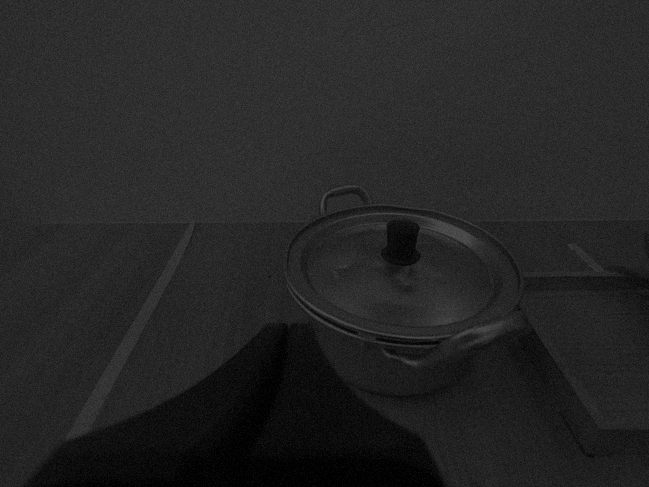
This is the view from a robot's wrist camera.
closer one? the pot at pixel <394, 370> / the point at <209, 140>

the pot at pixel <394, 370>

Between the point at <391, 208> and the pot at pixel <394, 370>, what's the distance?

approx. 15.8 cm

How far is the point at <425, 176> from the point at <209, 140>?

approx. 25.3 cm

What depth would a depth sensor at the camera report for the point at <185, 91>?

approx. 41.4 cm

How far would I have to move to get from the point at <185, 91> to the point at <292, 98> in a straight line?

approx. 11.3 cm

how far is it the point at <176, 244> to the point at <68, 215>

approx. 15.8 cm

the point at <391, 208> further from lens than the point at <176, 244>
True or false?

false

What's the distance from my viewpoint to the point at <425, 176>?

approx. 47.1 cm

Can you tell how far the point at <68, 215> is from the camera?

approx. 48.3 cm

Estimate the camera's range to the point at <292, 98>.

approx. 42.2 cm

